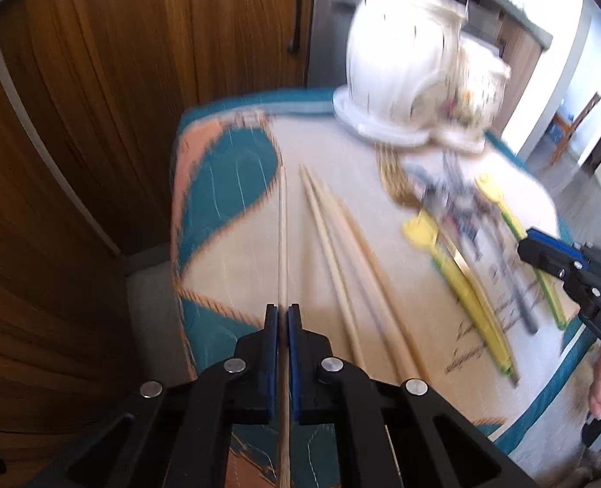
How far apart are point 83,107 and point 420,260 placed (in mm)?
465

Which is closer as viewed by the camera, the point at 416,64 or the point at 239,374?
the point at 239,374

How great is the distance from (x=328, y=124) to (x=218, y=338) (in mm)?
209

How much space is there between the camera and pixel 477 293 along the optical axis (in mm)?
158

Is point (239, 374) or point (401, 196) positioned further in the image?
point (401, 196)

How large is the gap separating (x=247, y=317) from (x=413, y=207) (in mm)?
148

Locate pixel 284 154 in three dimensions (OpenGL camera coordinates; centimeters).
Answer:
(-1.2, 7.3, -20.8)

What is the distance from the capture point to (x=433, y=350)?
14.0 cm

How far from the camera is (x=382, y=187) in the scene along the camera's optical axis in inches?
8.04

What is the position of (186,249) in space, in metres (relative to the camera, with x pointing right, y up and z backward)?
(-0.072, -0.003, -0.159)

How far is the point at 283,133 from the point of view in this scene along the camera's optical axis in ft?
0.723

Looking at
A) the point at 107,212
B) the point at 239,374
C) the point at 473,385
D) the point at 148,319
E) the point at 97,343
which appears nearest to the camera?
the point at 239,374

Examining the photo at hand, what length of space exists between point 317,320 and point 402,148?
0.607 feet

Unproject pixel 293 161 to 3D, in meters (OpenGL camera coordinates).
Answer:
(-0.005, 0.066, -0.206)

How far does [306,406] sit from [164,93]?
430mm

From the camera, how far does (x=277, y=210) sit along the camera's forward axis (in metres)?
0.179

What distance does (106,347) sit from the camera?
360mm

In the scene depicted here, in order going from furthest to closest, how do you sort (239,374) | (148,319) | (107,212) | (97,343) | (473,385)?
1. (148,319)
2. (107,212)
3. (97,343)
4. (473,385)
5. (239,374)

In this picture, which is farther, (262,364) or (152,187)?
(152,187)

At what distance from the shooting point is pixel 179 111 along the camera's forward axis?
36.3cm

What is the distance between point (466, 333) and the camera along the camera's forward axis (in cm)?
14.7

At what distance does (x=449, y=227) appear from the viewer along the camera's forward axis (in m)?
0.192

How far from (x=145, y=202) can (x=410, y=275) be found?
506mm
